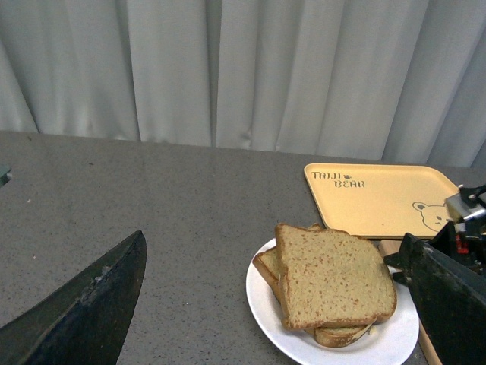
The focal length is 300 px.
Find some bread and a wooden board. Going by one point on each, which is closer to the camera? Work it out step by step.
Bread: pixel (335, 283), depth ≈ 33.8 cm
Wooden board: pixel (389, 247), depth ≈ 46.2 cm
Depths: 33.8 < 46.2
Closer to the camera: bread
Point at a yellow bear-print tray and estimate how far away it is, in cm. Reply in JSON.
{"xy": [378, 201], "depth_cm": 58.9}
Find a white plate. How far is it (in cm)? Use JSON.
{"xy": [390, 341], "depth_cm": 32.2}
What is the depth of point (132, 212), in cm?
51.7
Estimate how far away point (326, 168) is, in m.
0.68
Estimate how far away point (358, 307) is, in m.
0.33
